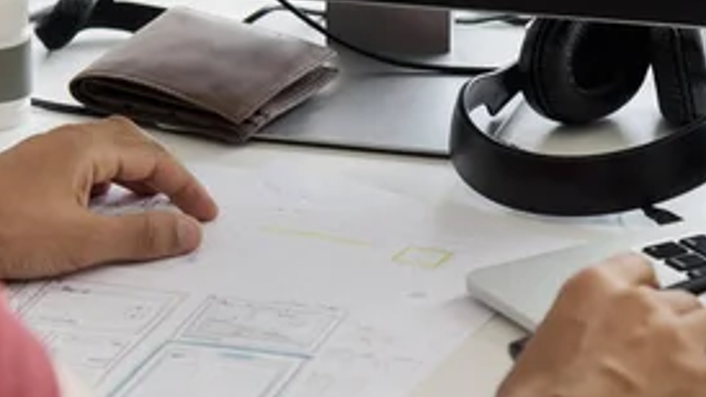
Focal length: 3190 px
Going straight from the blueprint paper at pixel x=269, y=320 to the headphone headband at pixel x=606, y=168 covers 0.23 m.
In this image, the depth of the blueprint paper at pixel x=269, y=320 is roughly 1.66 m.
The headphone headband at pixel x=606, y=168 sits 1.77 m from the camera.
